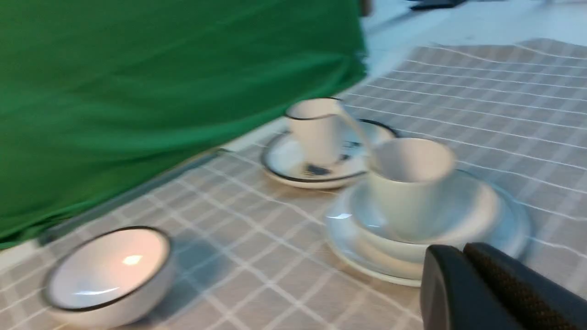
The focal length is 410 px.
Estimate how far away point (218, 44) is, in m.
0.664
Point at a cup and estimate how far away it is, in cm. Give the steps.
Pixel: (410, 210)
Edges: (369, 186), (447, 193)
Size in the image = sqrt((447 - 369)^2 + (193 - 186)^2) = 78 px
True size: about 6.4 cm
Distance = focal length * true size / size in the image = 410 * 6.4 / 78 = 33.6 cm
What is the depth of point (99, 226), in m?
0.524
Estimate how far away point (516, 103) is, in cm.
63.4
